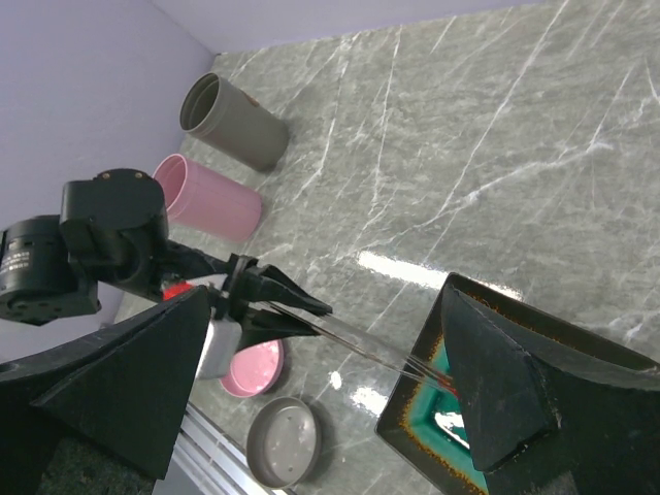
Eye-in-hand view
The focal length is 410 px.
<question>What's the camera's distance to the pink lid at <253, 367> (inches)? Answer in JSON.</question>
<answer>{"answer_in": 24.3}</answer>
<question>I'd like to know which is nearer the camera: the grey tub at <232, 123> or the grey lid at <284, 444>. Answer in JSON.</question>
<answer>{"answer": "grey lid"}</answer>
<question>Checking: how far is the grey tub at <232, 123> from the pink tub at <211, 201> (inches)? Answer in JSON.</question>
<answer>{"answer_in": 5.1}</answer>
<question>Could you estimate how far the pink tub at <211, 201> is from the camera (inches)? Answer in JSON.</question>
<answer>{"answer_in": 25.2}</answer>
<question>How far off is point <358, 295> from whoever took this picture (inches)? Answer in JSON.</question>
<answer>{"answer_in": 21.8}</answer>
